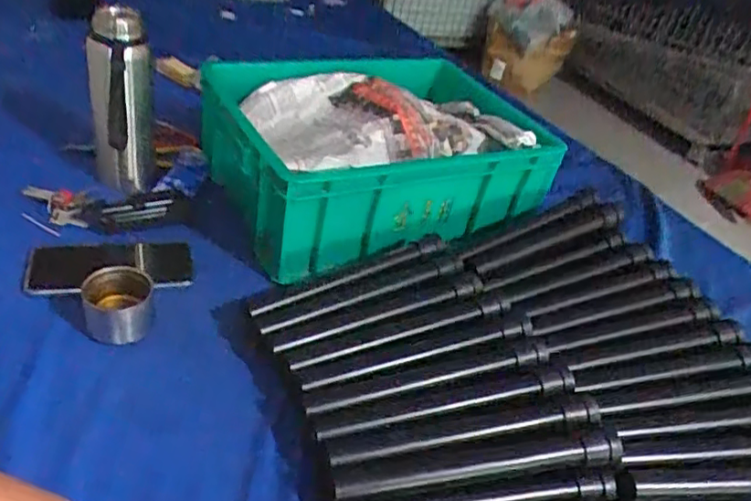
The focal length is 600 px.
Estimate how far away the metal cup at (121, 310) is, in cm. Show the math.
Endpoints: (116, 266), (116, 345)
Physical size ≈ 7.7 cm
Apparent size = 345 − 266 = 79 px
Depth = focal length × physical size / apparent size = 600 × 7.7 / 79 = 58.5 cm
